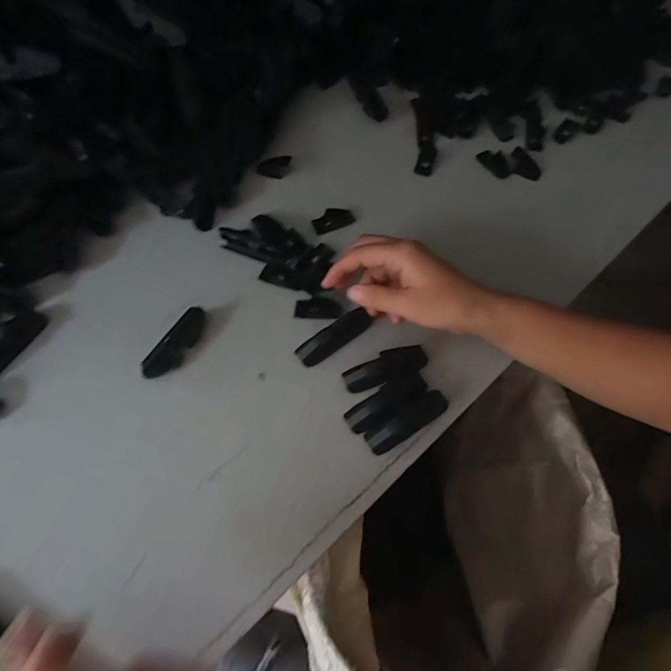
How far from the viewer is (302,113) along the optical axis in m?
0.474

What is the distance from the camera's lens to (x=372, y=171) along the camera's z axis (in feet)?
1.522

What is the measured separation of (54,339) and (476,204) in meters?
0.435

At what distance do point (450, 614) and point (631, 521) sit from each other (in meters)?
0.255

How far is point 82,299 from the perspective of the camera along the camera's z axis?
0.383 metres

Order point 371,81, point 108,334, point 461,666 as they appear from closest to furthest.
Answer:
point 108,334 → point 461,666 → point 371,81

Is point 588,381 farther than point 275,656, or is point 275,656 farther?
point 275,656

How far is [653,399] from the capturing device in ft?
1.069

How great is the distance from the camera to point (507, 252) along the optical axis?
0.481 m

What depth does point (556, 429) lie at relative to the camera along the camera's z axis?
416mm

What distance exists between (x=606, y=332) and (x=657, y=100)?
396mm

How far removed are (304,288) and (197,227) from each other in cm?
12.8

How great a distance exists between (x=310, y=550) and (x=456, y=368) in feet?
0.614

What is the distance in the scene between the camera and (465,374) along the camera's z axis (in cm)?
36.4

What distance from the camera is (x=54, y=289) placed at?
1.246 ft

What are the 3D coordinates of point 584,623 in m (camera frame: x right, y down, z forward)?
(0.195, 0.225, 0.332)

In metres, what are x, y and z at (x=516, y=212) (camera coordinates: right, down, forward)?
(0.197, -0.134, 0.461)

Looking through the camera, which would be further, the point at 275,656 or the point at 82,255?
the point at 275,656

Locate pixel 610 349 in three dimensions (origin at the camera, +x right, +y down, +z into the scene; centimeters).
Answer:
(20.8, 1.1, 32.1)

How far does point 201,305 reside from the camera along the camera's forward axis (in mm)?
387

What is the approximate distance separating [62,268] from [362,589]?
38.4 centimetres

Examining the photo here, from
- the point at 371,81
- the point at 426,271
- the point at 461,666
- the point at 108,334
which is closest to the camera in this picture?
the point at 426,271

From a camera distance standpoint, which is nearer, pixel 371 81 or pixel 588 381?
pixel 588 381
